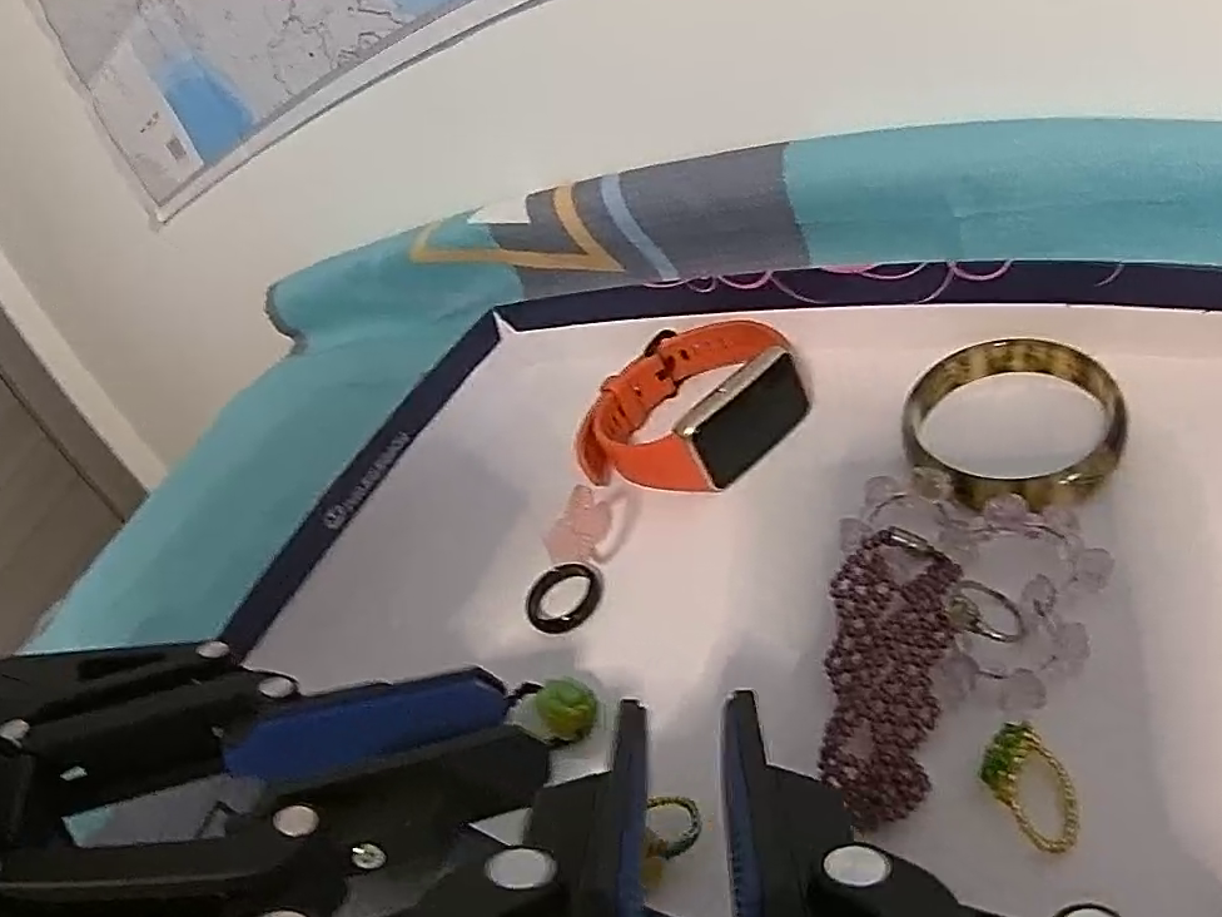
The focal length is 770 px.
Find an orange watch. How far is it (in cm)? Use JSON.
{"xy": [739, 422], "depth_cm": 21.0}
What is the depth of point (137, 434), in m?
1.131
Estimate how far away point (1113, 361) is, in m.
0.188
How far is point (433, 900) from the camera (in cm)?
7.1
